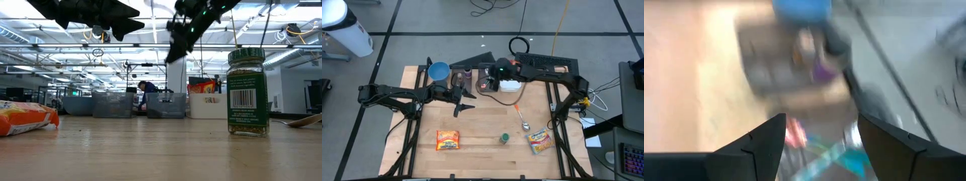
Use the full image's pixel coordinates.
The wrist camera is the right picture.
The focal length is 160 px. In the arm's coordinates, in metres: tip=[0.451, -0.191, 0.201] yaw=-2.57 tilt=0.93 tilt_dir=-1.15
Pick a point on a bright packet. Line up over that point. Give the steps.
Bright packet: pixel (833, 153)
Spot straight below the gripper: (788, 162)
Gap right in the picture ≈ 0.080 m
Gap up in the picture ≈ 0.017 m
Picture right, in the arm's axes = (cos(yaw), sin(yaw)) = (cos(-2.57), sin(-2.57)) = (-0.841, -0.541)
Picture up, in the arm's axes = (-sin(yaw), cos(yaw)) = (0.541, -0.841)
Move = gap right × picture right + gap up × picture up = 0.080 × (-0.841, -0.541) + 0.017 × (0.541, -0.841) = (-0.058, -0.058) m
Goal = tip + move = (0.451, -0.191) + (-0.058, -0.058) = (0.393, -0.249) m
Distance to move = √((-0.058)² + (-0.058)²) = 0.082 m
Lined up before moving (within 0.02 m)? 0.082 ≥ 0.02, so no
